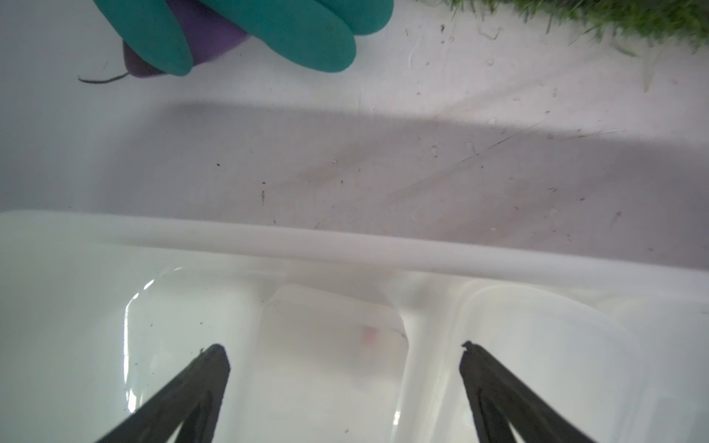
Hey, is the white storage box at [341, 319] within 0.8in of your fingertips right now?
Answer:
No.
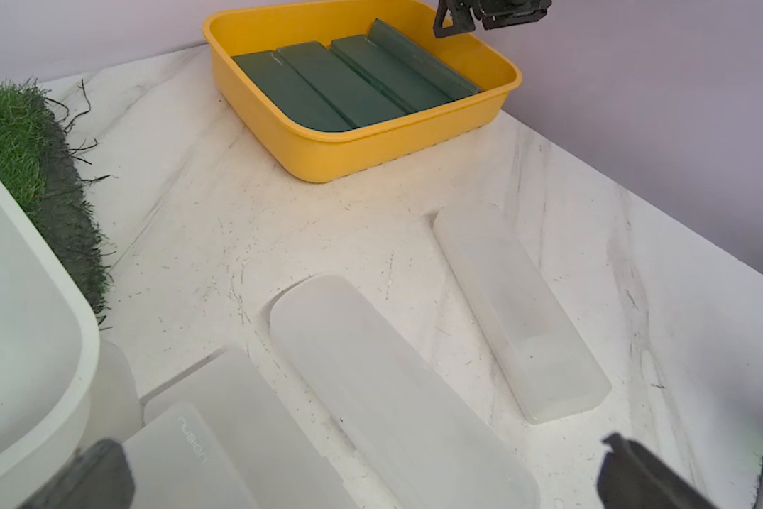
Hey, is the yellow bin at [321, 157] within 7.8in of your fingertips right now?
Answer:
No.
